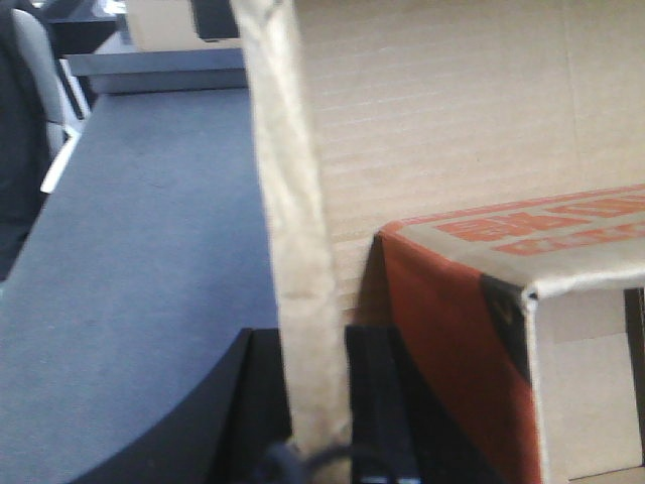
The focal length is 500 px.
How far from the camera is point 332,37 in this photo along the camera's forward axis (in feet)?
0.79

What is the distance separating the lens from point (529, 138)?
25.7cm

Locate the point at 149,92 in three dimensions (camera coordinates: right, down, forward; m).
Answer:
(-0.294, -0.233, 0.906)

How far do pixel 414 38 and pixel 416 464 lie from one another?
21.9 centimetres

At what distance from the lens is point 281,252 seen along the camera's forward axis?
7.6 cm

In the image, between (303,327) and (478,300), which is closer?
(303,327)

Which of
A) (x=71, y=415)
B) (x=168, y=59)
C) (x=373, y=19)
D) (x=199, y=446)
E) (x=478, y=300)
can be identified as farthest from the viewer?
(x=168, y=59)

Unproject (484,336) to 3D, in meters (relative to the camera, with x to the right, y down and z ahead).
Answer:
(0.045, 0.030, 0.131)

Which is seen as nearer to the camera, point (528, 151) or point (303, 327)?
point (303, 327)

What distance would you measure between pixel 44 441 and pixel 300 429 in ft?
1.61

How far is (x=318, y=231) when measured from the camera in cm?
7.5

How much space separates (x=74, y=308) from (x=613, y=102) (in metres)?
0.57

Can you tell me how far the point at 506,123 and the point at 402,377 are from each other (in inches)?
8.01

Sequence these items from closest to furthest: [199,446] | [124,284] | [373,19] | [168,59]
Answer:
[199,446]
[373,19]
[124,284]
[168,59]

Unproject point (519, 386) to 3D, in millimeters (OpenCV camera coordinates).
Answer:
(50, 40, 119)

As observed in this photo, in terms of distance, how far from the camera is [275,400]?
85 mm

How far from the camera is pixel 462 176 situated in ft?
0.83

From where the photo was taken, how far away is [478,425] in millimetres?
143

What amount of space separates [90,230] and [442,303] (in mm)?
633

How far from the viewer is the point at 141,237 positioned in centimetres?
67.3

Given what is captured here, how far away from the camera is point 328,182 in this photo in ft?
0.81

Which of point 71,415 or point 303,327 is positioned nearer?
point 303,327

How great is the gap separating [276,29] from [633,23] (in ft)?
0.87
